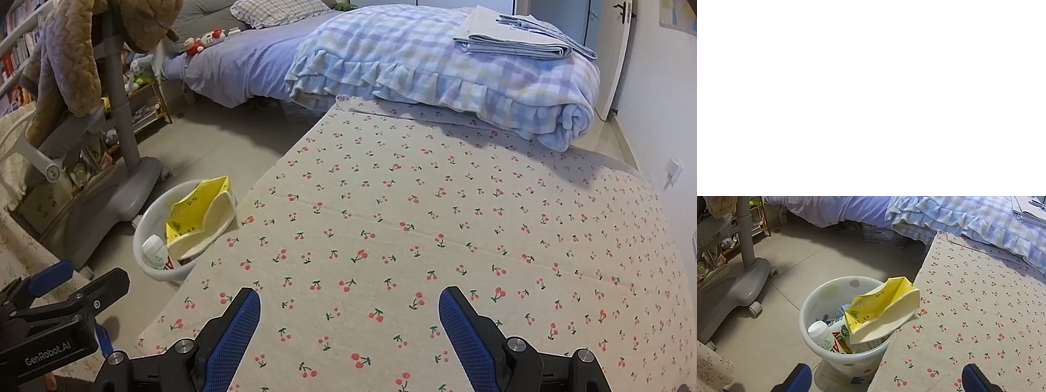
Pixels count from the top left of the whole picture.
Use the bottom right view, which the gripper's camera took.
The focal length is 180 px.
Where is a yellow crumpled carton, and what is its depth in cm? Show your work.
Location: (882, 309)
Opposite edges: (847, 329), (918, 290)
Apparent span = √((918 − 847)² + (329 − 290)²) = 81 px
Physical span ≈ 12.4 cm
Depth = focal length × physical span ÷ apparent span = 180 × 12.4 ÷ 81 = 27.6 cm
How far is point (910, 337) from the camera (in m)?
0.270
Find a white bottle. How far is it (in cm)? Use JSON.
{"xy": [820, 332], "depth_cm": 28.3}
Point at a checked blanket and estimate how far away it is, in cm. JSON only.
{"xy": [966, 210], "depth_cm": 45.4}
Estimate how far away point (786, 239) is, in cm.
116.5
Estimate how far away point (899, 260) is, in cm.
94.7
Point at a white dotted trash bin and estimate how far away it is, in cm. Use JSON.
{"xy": [824, 307], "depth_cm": 37.1}
